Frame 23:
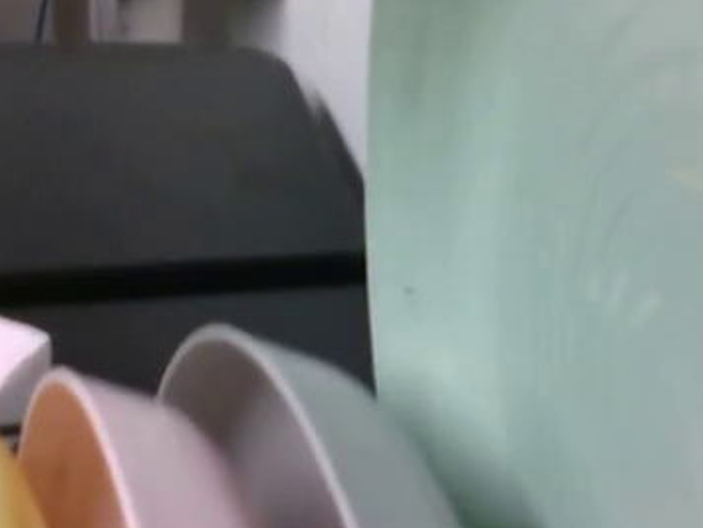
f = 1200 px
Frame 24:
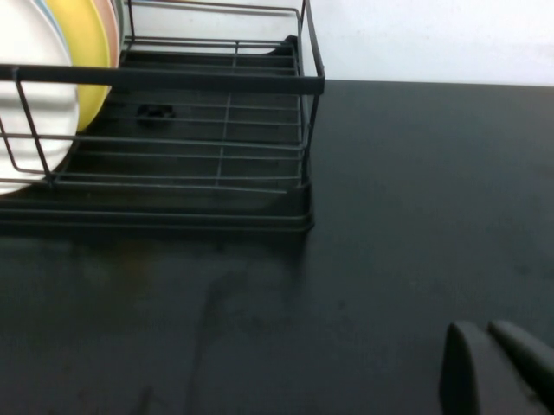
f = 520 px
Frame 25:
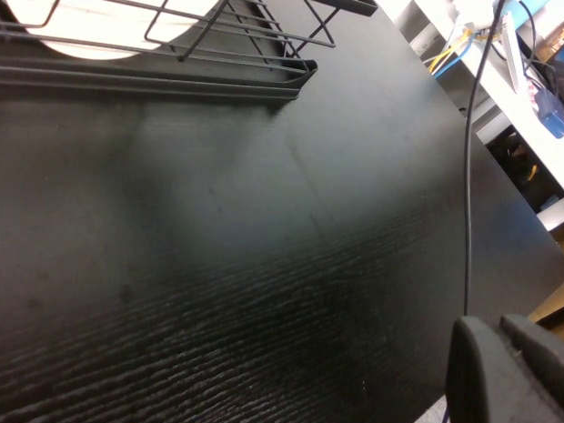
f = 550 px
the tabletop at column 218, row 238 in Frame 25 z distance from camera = 41.3 cm
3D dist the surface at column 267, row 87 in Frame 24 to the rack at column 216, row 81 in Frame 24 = 3.3 cm
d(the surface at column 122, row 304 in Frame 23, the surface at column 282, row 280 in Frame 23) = 6.5 cm
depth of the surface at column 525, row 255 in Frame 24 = 40.8 cm
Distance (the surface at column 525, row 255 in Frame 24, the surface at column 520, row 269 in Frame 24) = 1.7 cm
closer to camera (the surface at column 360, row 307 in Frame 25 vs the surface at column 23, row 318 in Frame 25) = The surface at column 23, row 318 in Frame 25
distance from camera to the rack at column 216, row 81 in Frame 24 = 34.4 cm
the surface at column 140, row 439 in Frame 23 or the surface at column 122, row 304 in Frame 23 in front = The surface at column 140, row 439 in Frame 23
